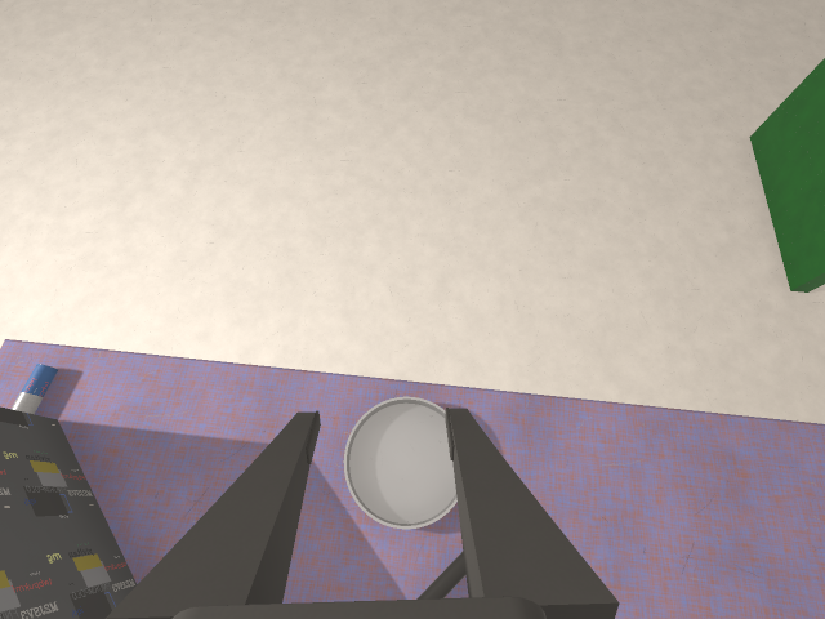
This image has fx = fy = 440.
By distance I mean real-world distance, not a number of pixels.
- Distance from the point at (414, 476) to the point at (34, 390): 29.6 cm
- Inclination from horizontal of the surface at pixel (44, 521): 90 deg
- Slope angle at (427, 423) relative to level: 0 deg
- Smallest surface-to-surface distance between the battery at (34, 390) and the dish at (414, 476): 24.0 cm
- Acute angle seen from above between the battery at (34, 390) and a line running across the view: 78 deg
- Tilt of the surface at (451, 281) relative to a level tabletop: 0 deg
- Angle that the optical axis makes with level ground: 67 deg
